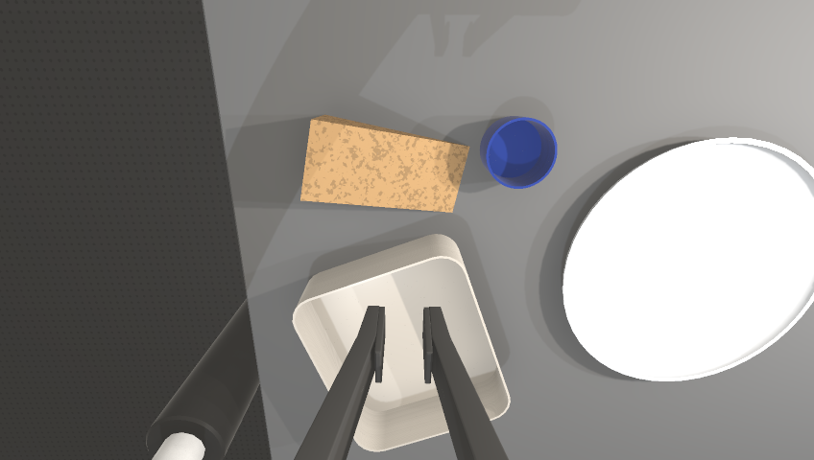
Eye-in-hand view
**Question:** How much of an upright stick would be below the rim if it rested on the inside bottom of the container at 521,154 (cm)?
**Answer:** 3 centimetres

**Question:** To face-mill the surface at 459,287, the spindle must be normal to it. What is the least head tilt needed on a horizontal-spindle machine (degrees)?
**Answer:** 90 deg

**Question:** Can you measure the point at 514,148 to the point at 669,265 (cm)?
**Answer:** 20 centimetres

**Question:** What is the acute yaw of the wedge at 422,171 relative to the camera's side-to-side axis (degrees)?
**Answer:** 12 deg

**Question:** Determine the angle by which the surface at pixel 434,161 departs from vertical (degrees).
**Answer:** 67 deg

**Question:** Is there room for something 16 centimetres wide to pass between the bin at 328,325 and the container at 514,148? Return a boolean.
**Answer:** false

